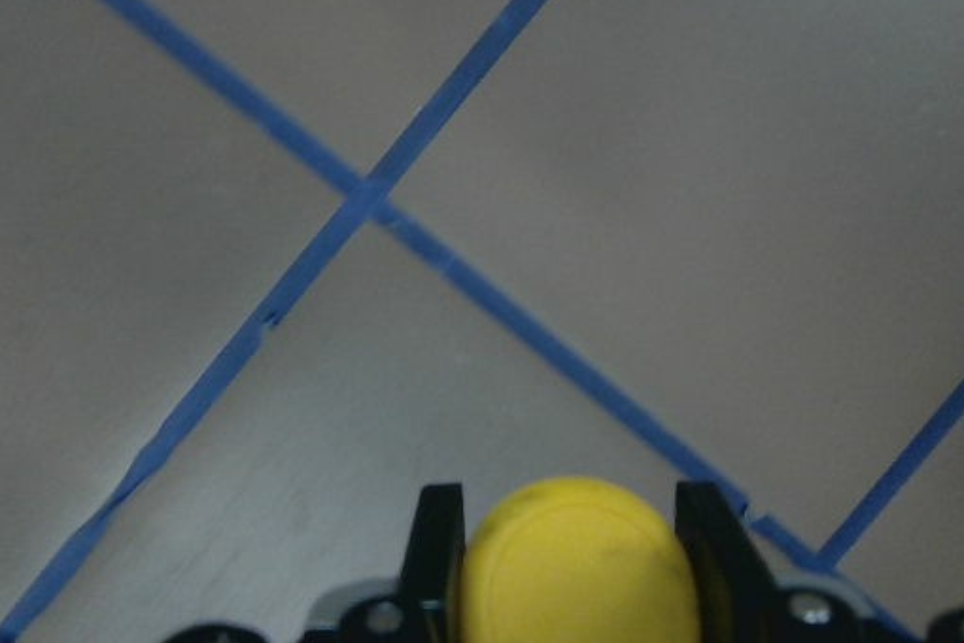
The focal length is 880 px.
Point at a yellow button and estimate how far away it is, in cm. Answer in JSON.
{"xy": [577, 577], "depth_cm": 13.8}
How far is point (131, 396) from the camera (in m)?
0.325
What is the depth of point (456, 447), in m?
0.341
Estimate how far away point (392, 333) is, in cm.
33.3
